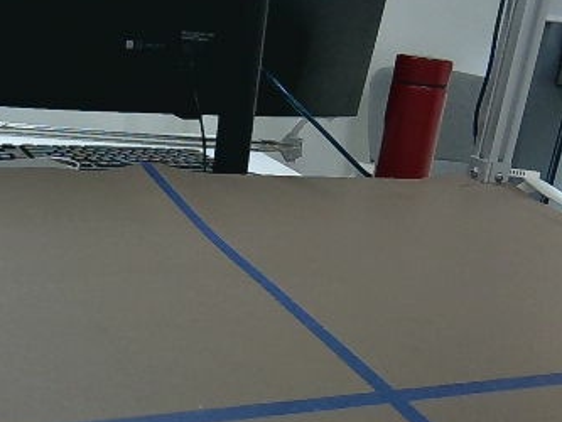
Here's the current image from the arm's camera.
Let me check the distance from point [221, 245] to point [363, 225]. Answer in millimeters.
about 147 mm
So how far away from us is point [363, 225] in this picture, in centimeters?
about 63.2 cm
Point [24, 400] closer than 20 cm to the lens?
no
